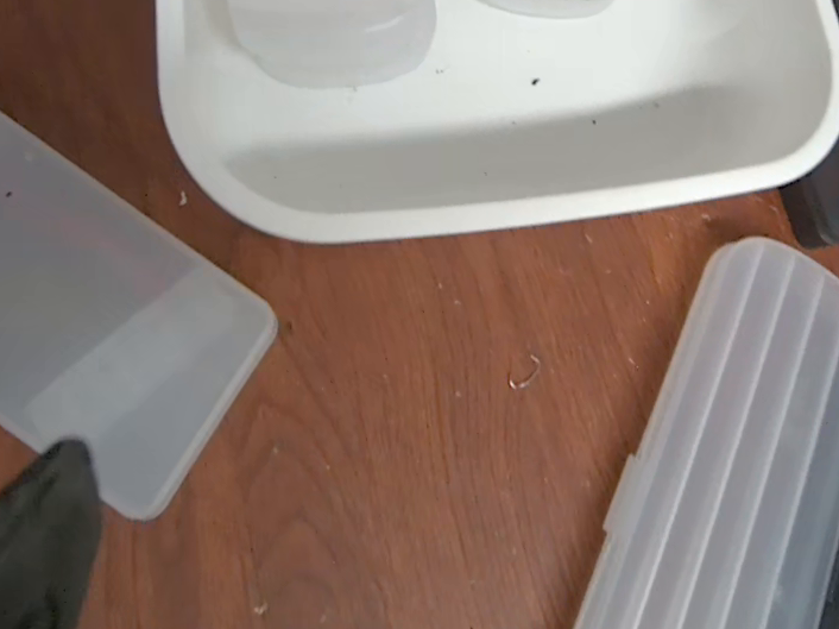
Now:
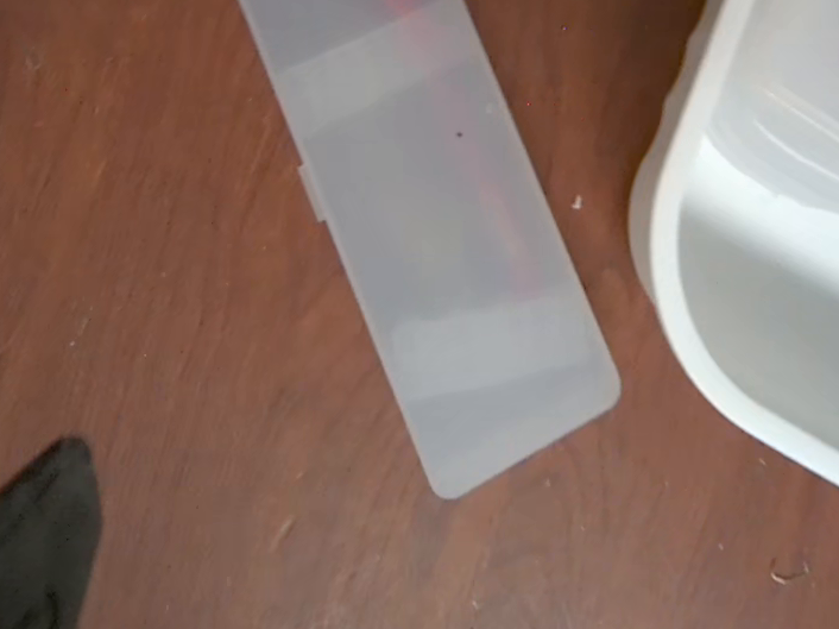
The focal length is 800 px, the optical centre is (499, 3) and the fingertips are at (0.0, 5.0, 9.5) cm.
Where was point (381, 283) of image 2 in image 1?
out of view
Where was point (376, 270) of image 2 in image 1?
out of view
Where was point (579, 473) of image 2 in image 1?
[301, 423]
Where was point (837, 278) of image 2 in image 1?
[442, 123]
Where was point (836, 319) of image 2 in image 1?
[452, 150]
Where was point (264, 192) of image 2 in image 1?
out of view
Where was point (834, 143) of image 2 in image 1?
out of view
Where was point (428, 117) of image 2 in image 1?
out of view
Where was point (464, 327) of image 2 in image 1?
[102, 359]
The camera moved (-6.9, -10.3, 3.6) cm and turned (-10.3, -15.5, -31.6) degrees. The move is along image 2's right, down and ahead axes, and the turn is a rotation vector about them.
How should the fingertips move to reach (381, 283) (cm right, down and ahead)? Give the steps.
In image 1: out of view, so can't triangulate
Depth ≈ 26.3 cm
Right of the camera ≈ -3.9 cm
Down from the camera ≈ 8.6 cm
From the fingertips = (right, down, depth) - fingertips = (-3.9, 8.6, 26.3) - (0.0, 5.0, 9.5) = (-3.9, 3.6, 16.8) cm
If I closed now, would that point be between the fingertips? no
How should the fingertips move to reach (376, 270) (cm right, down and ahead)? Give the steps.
In image 1: out of view, so can't triangulate
Depth ≈ 26.3 cm
Right of the camera ≈ -4.1 cm
Down from the camera ≈ 8.2 cm
From the fingertips = (right, down, depth) - fingertips = (-4.1, 8.2, 26.3) - (0.0, 5.0, 9.5) = (-4.1, 3.2, 16.8) cm
If I closed now, would that point be between the fingertips? no
